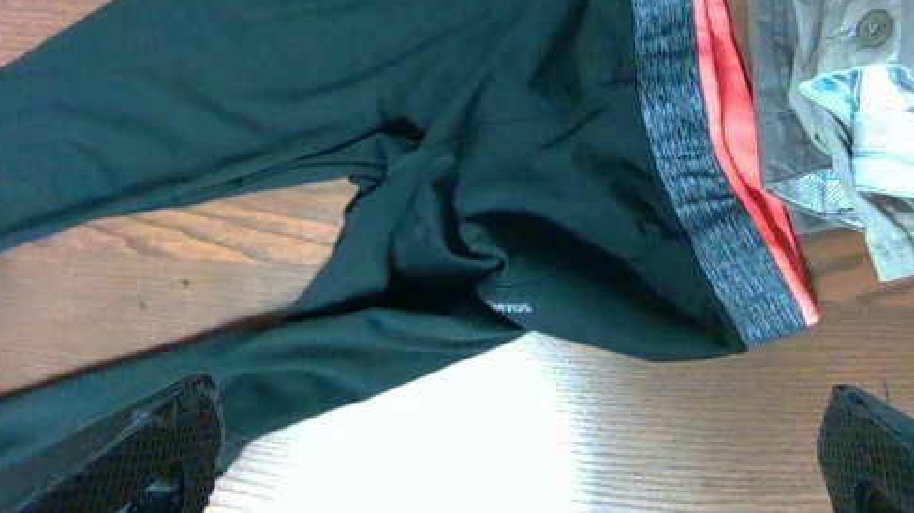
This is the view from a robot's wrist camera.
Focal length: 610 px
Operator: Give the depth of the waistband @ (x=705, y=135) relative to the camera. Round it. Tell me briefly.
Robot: I'd estimate 15 inches.
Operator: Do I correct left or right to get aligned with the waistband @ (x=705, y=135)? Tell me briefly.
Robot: Right!
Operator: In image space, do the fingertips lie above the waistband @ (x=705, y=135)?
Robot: No.
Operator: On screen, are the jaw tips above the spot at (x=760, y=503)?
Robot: Yes.
